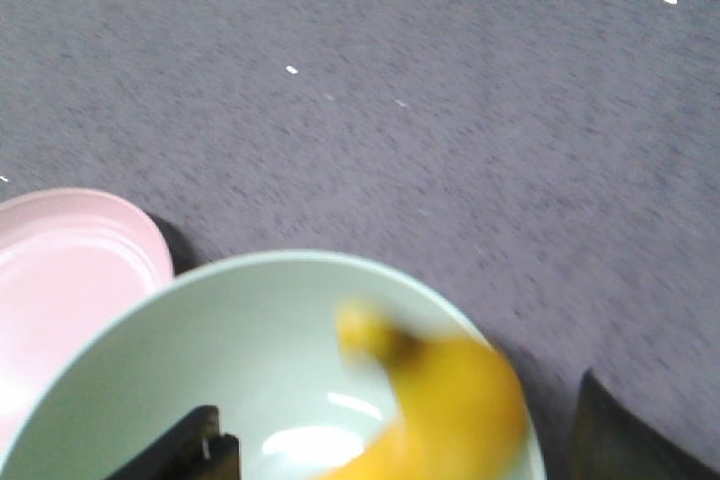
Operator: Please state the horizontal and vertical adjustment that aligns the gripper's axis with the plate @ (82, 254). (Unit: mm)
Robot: Left 196 millimetres, down 47 millimetres
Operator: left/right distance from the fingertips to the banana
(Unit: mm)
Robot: Right 17 millimetres
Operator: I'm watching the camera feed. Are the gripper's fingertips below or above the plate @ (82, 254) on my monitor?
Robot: Below
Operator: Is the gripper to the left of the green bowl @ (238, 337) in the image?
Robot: Nope
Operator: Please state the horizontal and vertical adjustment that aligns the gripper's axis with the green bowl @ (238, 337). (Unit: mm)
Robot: Left 72 millimetres, down 49 millimetres
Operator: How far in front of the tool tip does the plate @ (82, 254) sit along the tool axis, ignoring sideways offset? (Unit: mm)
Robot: ~262 millimetres
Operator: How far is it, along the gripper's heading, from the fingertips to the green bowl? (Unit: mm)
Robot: ~147 millimetres
